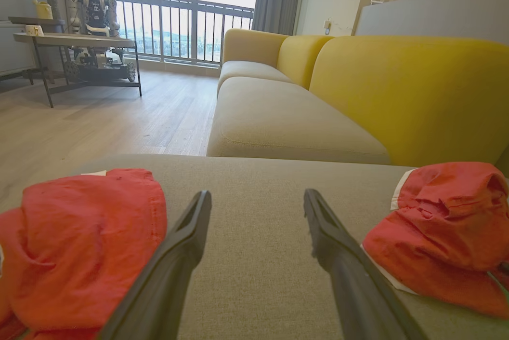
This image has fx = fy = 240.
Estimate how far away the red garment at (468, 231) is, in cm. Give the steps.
Real span ≈ 14.3 cm
Opposite edges: (428, 296), (503, 176)
Span in the image = √((503 − 428)² + (296 − 176)²) = 142 px
Depth = focal length × real span / span in the image = 240 × 14.3 / 142 = 24.2 cm
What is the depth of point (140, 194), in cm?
25.2
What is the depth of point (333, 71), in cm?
127.0
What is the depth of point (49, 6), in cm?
214.9
